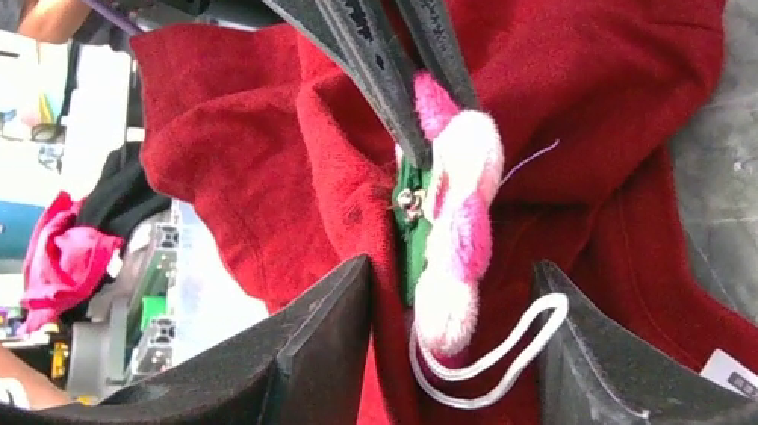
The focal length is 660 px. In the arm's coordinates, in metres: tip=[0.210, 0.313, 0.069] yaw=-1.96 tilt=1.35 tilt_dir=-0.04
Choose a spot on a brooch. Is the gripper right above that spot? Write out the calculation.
Brooch: at (456, 210)
Going straight down, the gripper lands at: (448, 274)
Gap right in the picture ≈ 0.030 m
Gap up in the picture ≈ 0.007 m
Picture right, in the arm's axes = (cos(yaw), sin(yaw)) = (cos(-1.96), sin(-1.96)) = (-0.379, -0.925)
Picture up, in the arm's axes = (-sin(yaw), cos(yaw)) = (0.925, -0.379)
Move = gap right × picture right + gap up × picture up = 0.030 × (-0.379, -0.925) + 0.007 × (0.925, -0.379) = (-0.005, -0.030) m
Goal = tip + move = (0.210, 0.313) + (-0.005, -0.030) = (0.205, 0.283) m
Length of the move = √((-0.005)² + (-0.030)²) = 0.030 m
Lined up (within 0.02 m)? 0.030 ≥ 0.02, so no
